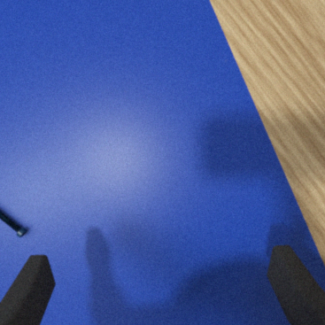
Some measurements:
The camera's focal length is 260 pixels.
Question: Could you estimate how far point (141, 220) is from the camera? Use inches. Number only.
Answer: 6.7

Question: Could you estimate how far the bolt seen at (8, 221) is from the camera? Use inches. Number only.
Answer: 6.7

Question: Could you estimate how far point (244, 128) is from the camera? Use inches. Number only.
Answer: 6.5

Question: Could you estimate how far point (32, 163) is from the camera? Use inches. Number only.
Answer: 6.8

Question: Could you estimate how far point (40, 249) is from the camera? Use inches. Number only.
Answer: 6.9

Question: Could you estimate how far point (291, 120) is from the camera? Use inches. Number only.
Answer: 6.5

